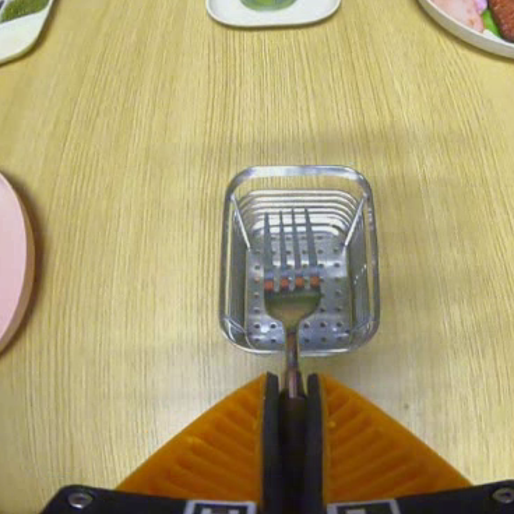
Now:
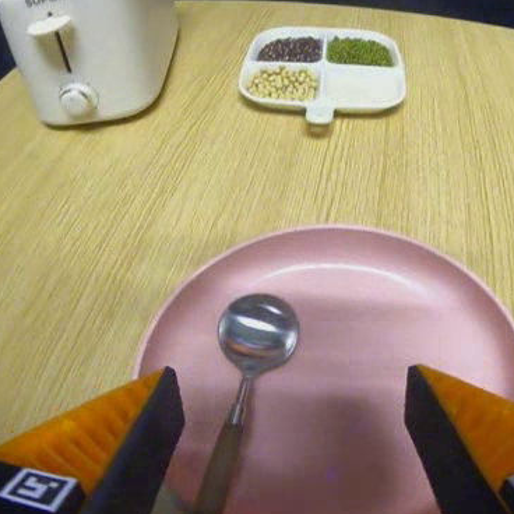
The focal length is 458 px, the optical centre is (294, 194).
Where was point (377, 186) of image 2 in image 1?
[2, 119]
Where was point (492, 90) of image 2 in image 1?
[131, 0]
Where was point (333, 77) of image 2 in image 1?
out of view
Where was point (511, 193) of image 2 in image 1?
[96, 99]
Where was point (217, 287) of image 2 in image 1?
out of view
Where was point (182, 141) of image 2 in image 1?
out of view
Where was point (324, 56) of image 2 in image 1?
out of view
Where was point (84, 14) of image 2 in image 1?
out of view
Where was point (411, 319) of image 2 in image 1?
out of view
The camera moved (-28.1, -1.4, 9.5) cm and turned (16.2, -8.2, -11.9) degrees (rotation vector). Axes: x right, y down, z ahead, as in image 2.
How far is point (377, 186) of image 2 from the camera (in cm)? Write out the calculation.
Match in image 1: (2, 119)
Lens distortion: too large to triangulate
Depth by eye ≈ 33.8 cm
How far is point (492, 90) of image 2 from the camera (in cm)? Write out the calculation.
Match in image 1: (131, 0)
Lens distortion: too large to triangulate
Depth by eye ≈ 43.9 cm
